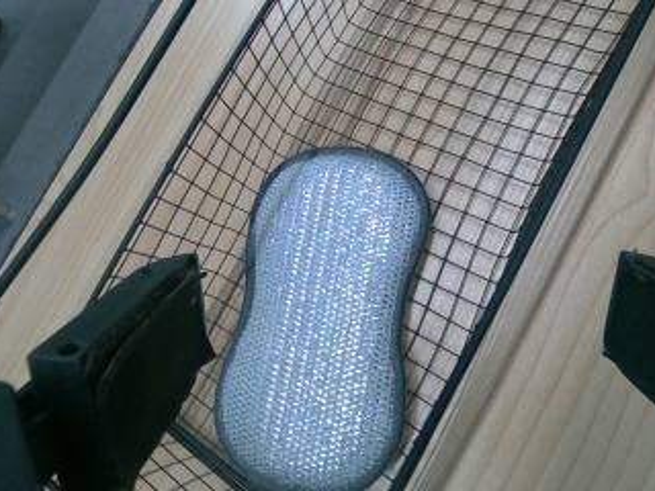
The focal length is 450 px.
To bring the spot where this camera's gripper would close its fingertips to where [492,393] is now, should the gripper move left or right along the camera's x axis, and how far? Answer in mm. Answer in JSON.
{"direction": "right", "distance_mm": 60}

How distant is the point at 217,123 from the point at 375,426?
0.678ft

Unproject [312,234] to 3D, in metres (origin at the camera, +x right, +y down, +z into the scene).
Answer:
(-0.007, -0.006, 0.229)

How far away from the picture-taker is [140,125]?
0.32 meters

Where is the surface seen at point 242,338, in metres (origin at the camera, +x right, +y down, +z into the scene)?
(-0.043, 0.048, 0.232)

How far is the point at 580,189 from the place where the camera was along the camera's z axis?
20.6cm

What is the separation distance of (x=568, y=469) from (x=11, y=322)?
361 mm

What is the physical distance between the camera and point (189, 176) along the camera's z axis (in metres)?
0.29

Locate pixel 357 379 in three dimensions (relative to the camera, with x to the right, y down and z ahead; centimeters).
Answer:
(1.4, 6.2, 20.7)

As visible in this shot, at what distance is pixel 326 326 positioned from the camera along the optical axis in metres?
0.22

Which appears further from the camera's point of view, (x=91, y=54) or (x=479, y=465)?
(x=91, y=54)

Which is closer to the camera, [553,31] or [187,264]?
[187,264]

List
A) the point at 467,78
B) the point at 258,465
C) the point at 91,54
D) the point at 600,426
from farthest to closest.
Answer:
the point at 91,54 → the point at 467,78 → the point at 258,465 → the point at 600,426

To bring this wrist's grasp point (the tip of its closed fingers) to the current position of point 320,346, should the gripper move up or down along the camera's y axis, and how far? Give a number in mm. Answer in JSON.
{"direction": "down", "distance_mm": 41}

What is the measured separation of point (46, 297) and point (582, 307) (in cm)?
33.7

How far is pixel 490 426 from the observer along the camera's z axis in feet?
0.66

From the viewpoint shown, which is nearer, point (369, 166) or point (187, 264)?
point (187, 264)

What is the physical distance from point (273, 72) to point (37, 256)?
21.5 centimetres

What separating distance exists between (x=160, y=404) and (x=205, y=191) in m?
0.22

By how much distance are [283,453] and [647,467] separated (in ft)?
0.52

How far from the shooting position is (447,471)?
0.20m

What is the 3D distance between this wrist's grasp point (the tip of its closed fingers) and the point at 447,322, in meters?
0.11

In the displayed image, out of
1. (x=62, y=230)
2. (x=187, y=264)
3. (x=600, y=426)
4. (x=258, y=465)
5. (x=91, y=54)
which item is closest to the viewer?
(x=187, y=264)

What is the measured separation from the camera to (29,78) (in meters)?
1.34

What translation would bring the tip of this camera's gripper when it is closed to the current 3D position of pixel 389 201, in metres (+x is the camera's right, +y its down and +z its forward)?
(0.014, -0.029, 0.107)

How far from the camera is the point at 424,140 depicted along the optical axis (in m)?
0.24

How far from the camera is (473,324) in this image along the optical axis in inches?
8.31
